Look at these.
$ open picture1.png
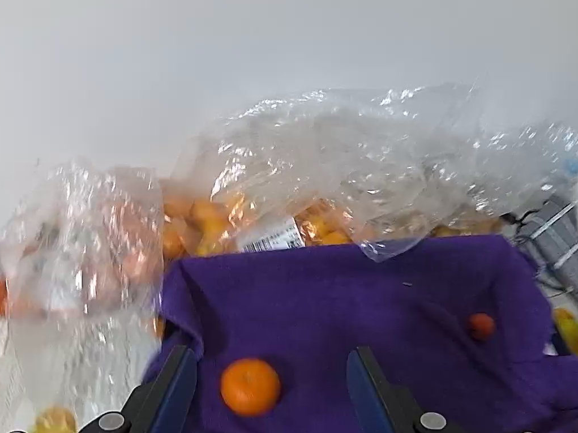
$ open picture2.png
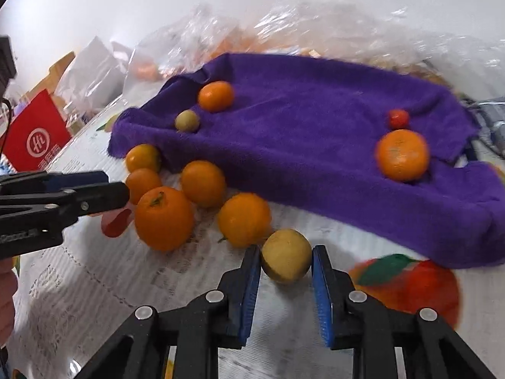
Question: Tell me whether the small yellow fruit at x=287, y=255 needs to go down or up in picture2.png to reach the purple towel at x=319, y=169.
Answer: up

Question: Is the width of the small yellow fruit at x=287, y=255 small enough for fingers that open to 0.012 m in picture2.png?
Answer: nope

